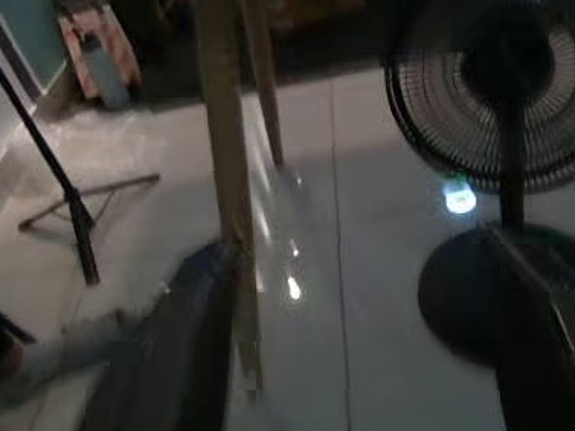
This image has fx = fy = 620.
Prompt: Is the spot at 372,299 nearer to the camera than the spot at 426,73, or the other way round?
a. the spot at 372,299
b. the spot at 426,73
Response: b

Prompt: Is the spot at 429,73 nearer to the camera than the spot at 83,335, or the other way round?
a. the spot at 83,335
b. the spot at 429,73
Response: b

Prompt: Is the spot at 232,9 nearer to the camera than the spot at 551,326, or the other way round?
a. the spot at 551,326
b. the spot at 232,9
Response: a

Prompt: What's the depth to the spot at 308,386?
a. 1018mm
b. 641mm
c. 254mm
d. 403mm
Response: a

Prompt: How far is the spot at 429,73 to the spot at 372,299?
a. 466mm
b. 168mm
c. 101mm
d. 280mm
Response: a

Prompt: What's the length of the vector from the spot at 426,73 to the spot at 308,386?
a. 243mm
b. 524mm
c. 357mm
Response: b

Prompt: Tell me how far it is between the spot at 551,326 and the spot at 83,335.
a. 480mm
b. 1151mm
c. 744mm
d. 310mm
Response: b

